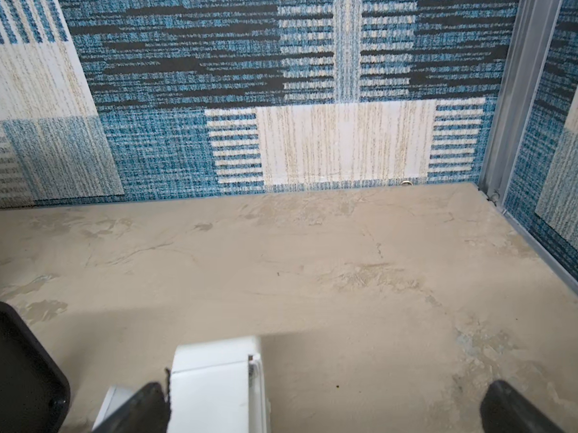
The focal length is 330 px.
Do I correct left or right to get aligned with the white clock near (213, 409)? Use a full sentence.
To reach the white clock near (213, 409), the hand has to go left.
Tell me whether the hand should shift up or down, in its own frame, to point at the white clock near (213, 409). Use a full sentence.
In gripper coordinates, the vertical direction toward the white clock near (213, 409) is down.
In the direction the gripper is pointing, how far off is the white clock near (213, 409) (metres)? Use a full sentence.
The approach-axis offset between the TCP and the white clock near (213, 409) is 0.037 m.
